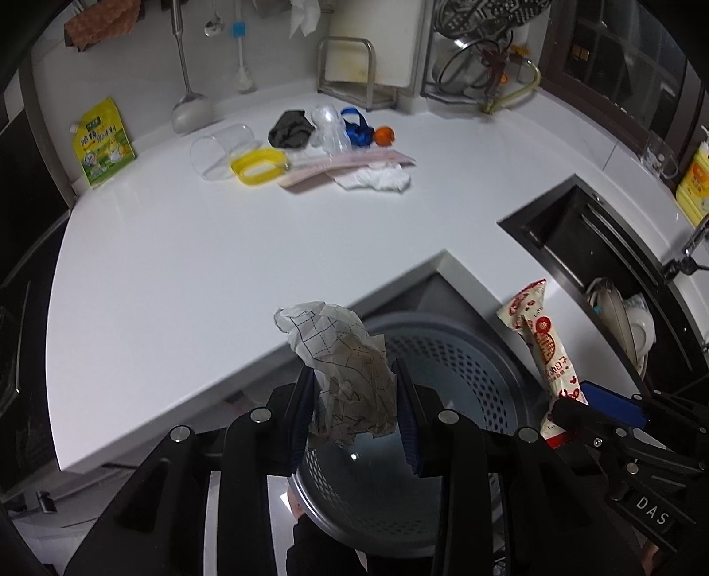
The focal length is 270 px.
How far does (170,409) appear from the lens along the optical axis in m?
0.164

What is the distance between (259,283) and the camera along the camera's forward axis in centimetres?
22.9

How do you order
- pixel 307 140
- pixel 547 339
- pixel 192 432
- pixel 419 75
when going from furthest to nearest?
pixel 419 75, pixel 307 140, pixel 547 339, pixel 192 432

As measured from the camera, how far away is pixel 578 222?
0.453 m

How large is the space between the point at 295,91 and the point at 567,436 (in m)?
0.791

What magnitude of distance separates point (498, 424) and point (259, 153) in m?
0.484

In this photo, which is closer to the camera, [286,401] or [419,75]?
[286,401]

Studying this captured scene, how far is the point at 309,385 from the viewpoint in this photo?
9.6cm

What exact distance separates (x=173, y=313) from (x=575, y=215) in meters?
0.746

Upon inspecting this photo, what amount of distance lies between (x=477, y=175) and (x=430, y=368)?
0.980 feet

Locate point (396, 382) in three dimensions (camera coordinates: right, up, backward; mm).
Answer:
(17, -36, -108)

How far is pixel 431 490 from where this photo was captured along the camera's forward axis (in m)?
0.344

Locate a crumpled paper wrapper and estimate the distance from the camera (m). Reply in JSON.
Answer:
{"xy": [345, 367], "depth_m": 0.100}

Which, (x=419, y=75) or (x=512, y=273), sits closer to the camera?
(x=512, y=273)

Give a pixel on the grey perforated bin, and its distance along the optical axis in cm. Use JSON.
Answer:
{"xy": [465, 355], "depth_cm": 30.8}

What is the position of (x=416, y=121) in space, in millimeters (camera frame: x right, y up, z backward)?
(126, 356, -460)

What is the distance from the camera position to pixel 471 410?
341mm

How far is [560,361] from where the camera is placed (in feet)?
0.404

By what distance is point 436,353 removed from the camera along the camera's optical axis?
1.112ft
